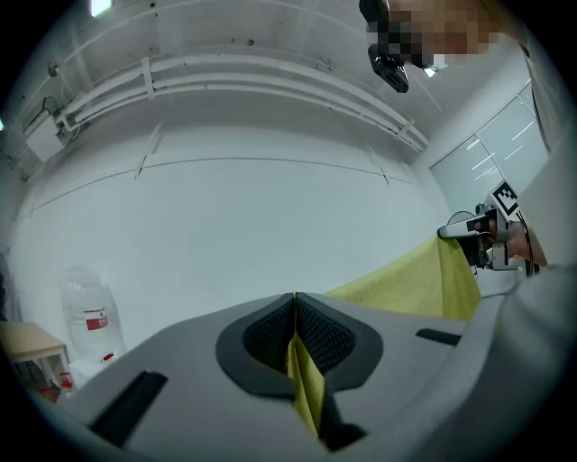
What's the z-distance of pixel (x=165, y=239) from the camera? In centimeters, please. I'd estimate 59.8 cm.
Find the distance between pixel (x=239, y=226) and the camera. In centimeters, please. About 75.7 cm from the camera.
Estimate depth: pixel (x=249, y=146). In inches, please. Roughly 39.3 in from the viewpoint.
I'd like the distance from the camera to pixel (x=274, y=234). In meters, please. Pixel (x=274, y=234) sits about 0.804 m away.
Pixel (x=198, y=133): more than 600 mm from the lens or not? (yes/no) Yes
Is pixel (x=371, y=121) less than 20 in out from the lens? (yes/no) No
